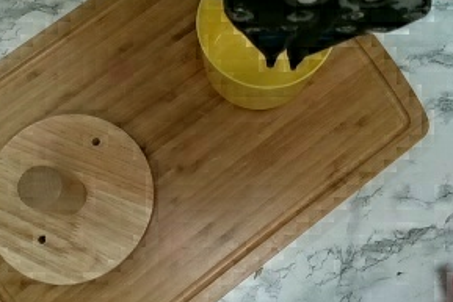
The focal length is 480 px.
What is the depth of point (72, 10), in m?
0.484
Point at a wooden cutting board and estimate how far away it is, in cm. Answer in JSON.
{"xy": [257, 171], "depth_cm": 43.3}
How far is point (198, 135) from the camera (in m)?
0.440
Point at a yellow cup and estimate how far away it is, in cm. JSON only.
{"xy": [257, 88], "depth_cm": 38.1}
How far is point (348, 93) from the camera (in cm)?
44.6
